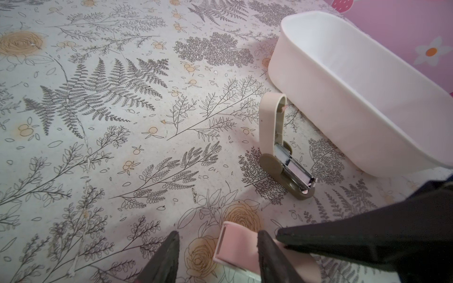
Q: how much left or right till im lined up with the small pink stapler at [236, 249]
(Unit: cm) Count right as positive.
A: +1.2
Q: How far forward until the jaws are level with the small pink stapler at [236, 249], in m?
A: 0.005
